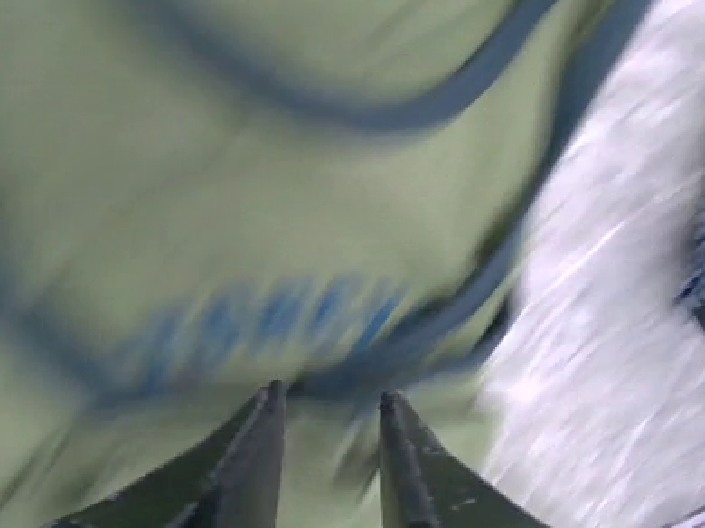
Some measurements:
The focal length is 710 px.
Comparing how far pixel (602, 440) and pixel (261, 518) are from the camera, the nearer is pixel (261, 518).
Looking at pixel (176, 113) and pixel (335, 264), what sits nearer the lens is pixel (176, 113).
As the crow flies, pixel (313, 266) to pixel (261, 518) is 6.7 inches.
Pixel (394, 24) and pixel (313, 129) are 2.0 inches apart.
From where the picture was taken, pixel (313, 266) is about 11.1 inches away.
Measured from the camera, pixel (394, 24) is 10.6 inches away.
